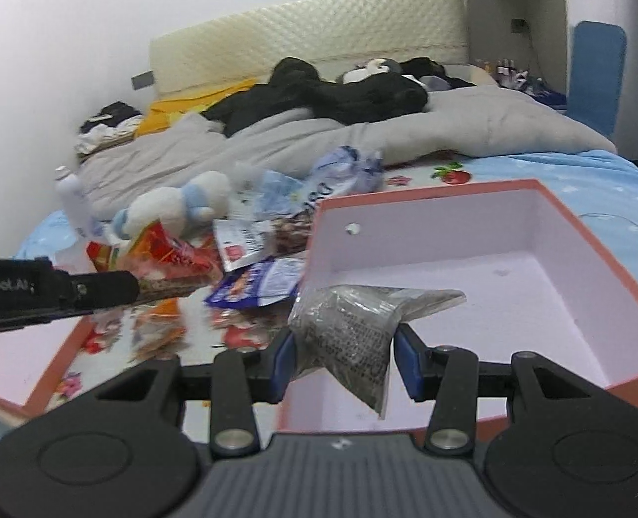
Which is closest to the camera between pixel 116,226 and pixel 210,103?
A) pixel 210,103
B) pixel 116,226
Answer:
B
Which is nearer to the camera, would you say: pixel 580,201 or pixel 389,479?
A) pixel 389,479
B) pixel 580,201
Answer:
A
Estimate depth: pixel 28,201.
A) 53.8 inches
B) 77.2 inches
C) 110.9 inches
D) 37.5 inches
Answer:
A
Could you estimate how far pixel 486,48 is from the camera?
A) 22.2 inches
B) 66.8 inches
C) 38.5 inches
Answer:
B
